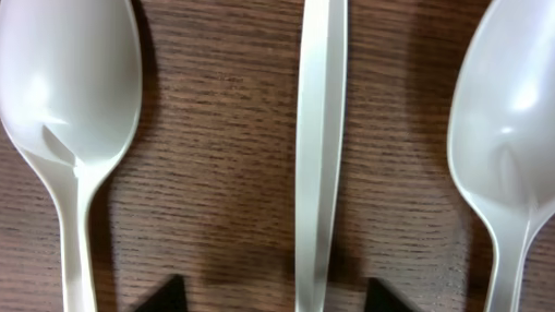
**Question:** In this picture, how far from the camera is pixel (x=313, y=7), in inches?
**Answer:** Close to 3 inches.

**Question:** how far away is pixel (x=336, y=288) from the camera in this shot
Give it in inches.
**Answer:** Pixel (x=336, y=288) sits about 4 inches away.

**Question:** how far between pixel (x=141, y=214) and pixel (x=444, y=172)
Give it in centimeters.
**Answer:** Close to 8 centimeters.

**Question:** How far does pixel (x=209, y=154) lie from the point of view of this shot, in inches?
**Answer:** Close to 4 inches.

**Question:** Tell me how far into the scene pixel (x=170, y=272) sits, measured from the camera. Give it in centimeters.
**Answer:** The depth is 10 centimeters.

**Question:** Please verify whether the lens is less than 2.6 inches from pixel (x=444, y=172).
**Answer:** nope

